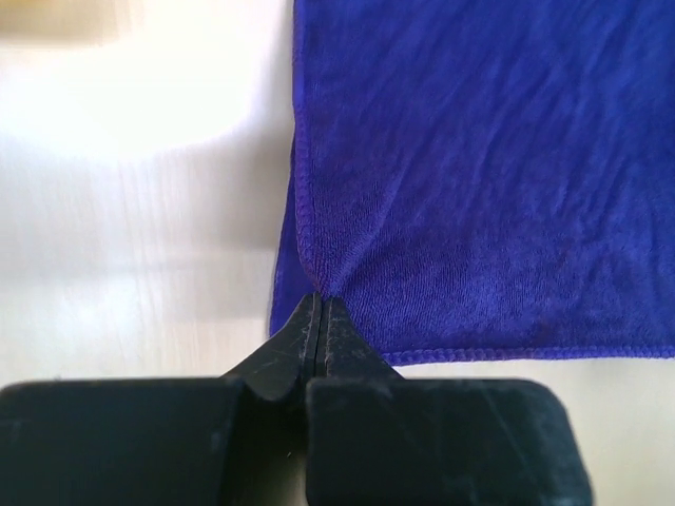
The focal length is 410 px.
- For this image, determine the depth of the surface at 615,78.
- 23.6 cm
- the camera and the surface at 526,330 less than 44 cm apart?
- yes
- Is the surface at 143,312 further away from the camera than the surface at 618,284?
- no
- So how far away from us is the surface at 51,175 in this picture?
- 18.2 cm
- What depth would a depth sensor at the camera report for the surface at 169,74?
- 18.4 cm
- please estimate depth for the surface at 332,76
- 19.8 cm
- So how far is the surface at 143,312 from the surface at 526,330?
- 19.7 cm
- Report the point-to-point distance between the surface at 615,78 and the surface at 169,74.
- 24.3 cm
